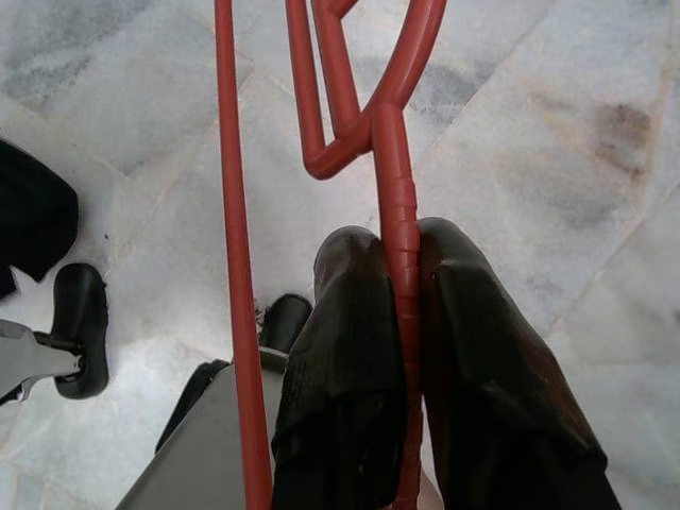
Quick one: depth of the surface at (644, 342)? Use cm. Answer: Approximately 66.2 cm.
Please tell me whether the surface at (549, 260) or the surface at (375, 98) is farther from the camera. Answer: The farther one is the surface at (549, 260).
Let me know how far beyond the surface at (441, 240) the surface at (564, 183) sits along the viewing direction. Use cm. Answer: The surface at (564, 183) is farther by 57.0 cm.
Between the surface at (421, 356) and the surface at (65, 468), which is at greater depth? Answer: The surface at (65, 468), it's more distant.
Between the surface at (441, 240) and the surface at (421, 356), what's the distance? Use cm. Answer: I get 2.1 cm.
